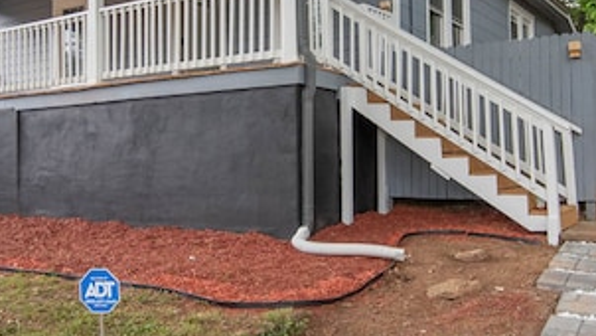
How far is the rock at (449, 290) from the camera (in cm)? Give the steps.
Opposite edges: (427, 289), (477, 289)
Real size ≈ 33.9 cm
Apparent size = 477 - 427 = 50 px
Focal length ≈ 610 px
Depth = focal length · real size / apparent size = 610 · 33.9 / 50 = 413.6 cm
